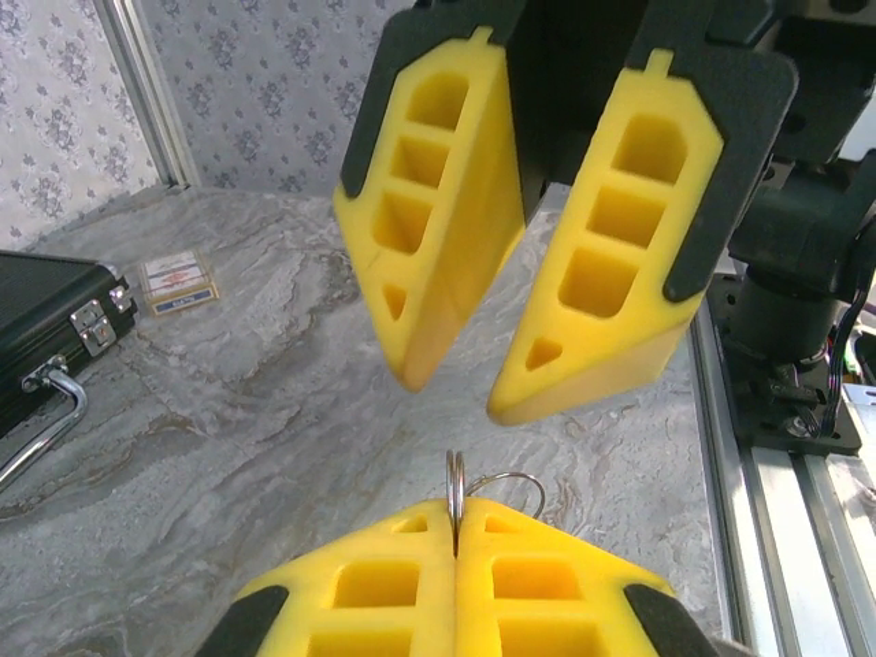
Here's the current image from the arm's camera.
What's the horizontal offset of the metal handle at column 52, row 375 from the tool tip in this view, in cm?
left 28.7 centimetres

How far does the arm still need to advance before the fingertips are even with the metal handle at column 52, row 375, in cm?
26.0 centimetres

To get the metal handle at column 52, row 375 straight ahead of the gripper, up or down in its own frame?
down

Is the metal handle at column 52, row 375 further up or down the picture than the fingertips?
up

